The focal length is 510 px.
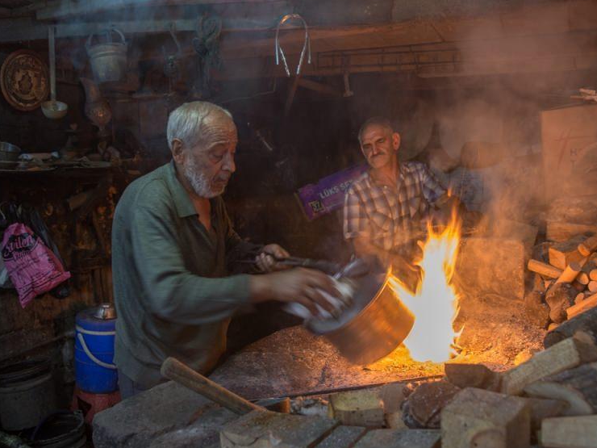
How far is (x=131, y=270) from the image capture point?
2.88 m

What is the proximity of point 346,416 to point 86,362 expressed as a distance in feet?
14.2

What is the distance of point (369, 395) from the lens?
2.27 m

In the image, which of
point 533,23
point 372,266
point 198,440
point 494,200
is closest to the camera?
point 198,440

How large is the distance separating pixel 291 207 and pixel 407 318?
572cm

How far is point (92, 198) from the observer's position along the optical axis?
256 inches

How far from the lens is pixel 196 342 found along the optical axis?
3093mm

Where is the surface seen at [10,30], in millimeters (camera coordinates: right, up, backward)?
(-3351, 2249, -5814)

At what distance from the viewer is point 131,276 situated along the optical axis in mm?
2890

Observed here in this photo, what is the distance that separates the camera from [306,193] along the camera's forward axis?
772 cm

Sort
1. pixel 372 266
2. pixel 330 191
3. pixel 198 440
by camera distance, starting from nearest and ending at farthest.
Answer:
pixel 198 440 < pixel 372 266 < pixel 330 191

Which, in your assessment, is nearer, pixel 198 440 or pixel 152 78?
pixel 198 440

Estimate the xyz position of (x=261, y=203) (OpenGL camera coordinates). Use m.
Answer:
(-0.62, 0.36, -8.55)

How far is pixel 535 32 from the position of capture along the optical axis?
184 inches

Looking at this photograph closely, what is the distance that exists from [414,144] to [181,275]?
209 inches

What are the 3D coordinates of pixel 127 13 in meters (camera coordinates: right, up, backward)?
(-1.79, 2.21, -5.25)

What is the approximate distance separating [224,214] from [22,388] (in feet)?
12.5

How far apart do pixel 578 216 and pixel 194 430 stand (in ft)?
12.8

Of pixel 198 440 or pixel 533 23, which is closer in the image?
pixel 198 440

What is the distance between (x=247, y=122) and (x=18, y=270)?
3.77 meters

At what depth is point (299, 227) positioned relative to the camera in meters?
8.49

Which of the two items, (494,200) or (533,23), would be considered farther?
(494,200)

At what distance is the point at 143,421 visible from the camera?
244cm
